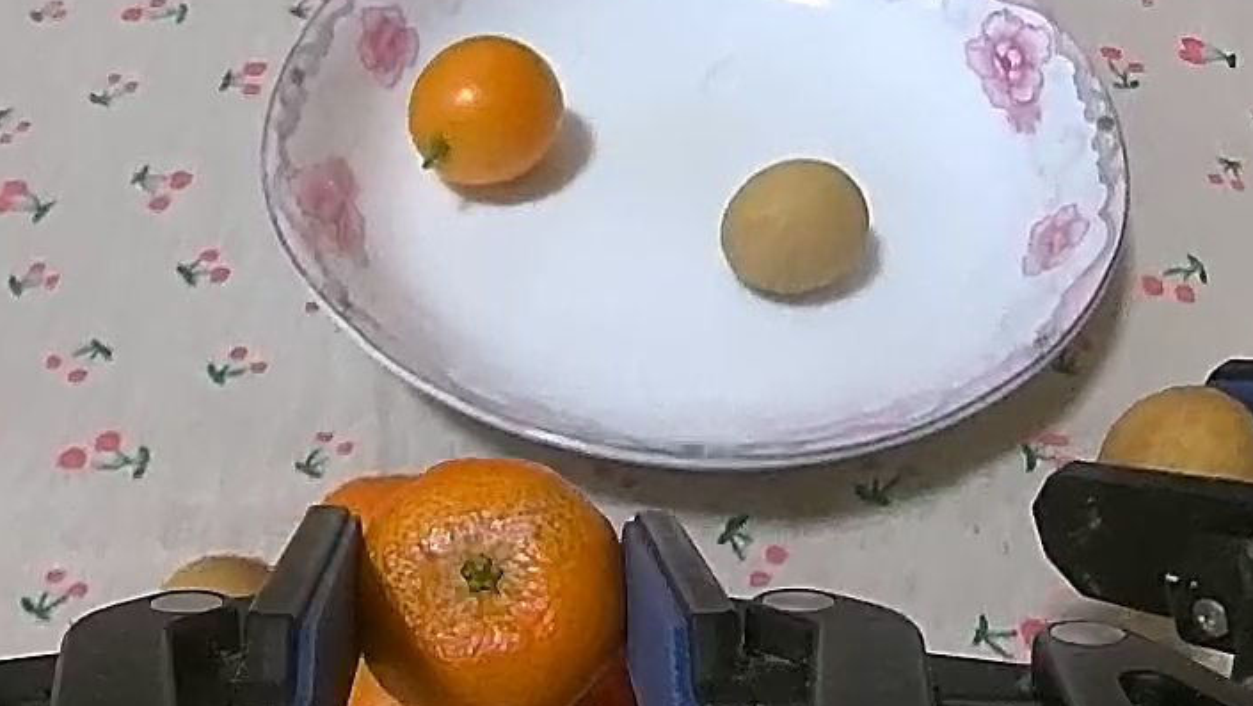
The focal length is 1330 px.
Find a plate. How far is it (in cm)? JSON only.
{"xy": [1076, 262], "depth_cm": 24.8}
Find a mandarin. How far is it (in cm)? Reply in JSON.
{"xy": [486, 593], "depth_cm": 14.4}
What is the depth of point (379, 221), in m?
0.29
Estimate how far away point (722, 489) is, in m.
0.25
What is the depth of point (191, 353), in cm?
28.1
